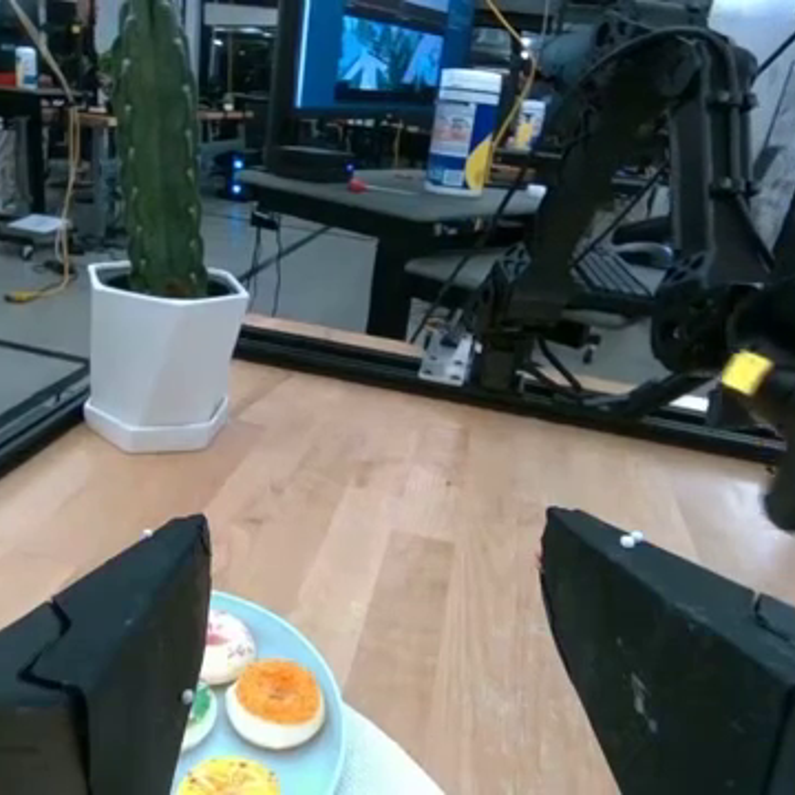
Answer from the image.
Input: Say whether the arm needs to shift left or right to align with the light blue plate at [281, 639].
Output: left
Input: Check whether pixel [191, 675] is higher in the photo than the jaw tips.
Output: no
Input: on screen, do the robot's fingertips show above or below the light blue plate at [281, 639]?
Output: above
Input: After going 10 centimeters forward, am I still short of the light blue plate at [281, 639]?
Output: yes
